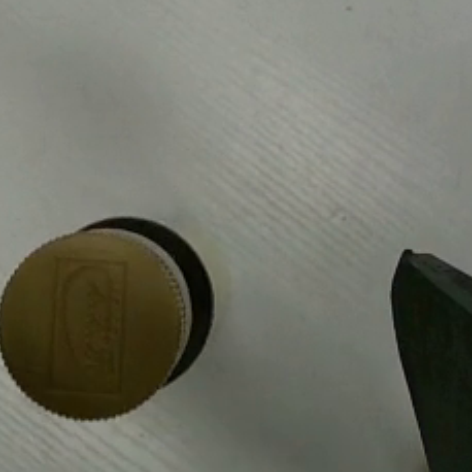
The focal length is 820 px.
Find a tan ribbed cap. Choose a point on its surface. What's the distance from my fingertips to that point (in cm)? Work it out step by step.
Where the fingertips would meet: pixel (166, 269), depth ≈ 14.9 cm
Tan ribbed cap: pixel (91, 324), depth ≈ 11.6 cm
Ahead = object depth - fingertip depth = 11.6 - 14.9 = -3.3 cm
Right of the fingertips ≈ -1.1 cm
Down from the fingertips ≈ 0.3 cm
Total distance = √(ahead² + right² + down²) = √((-3.3)² + (-1.1)² + 0.3²) = 3.5 cm
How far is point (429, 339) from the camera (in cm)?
12.7
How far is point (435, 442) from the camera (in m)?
0.124
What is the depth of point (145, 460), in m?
0.259
